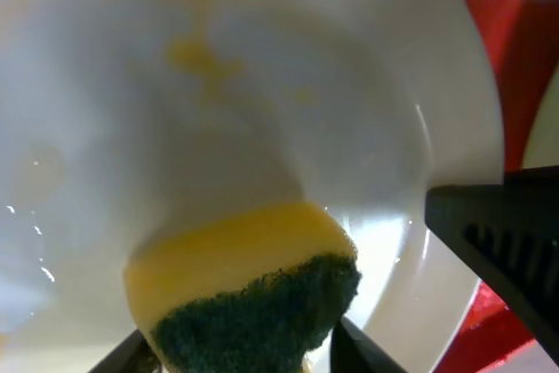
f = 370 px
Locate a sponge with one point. (248,304)
